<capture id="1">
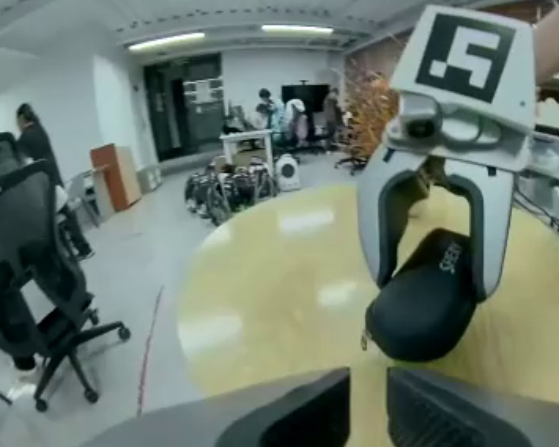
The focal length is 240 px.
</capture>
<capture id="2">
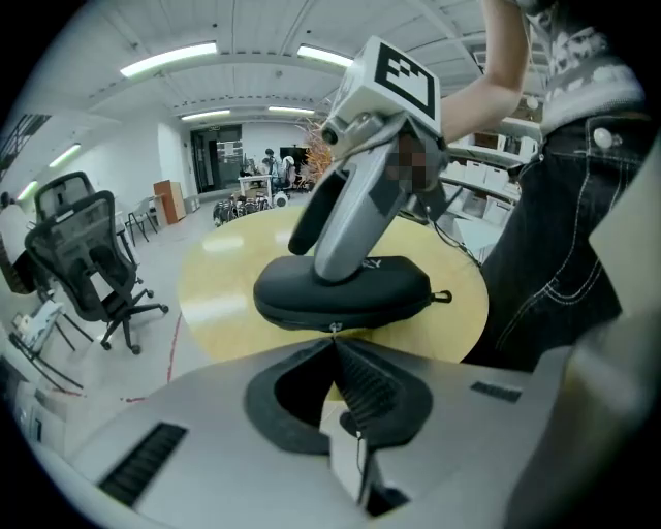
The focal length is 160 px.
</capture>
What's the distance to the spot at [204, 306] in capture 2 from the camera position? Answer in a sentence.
The depth is 5.7 in.
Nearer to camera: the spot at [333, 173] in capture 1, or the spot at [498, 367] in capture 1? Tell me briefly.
Going with the spot at [498, 367] in capture 1.
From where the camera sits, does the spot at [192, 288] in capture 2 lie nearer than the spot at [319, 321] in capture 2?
no
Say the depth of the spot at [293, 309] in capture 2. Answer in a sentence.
I'd estimate 3.9 in.
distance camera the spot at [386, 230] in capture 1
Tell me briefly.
Somewhere near 6.2 in.
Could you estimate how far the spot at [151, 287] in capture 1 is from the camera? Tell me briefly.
Close to 66.5 in.
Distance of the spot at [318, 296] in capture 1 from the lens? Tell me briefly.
Roughly 9.2 in.
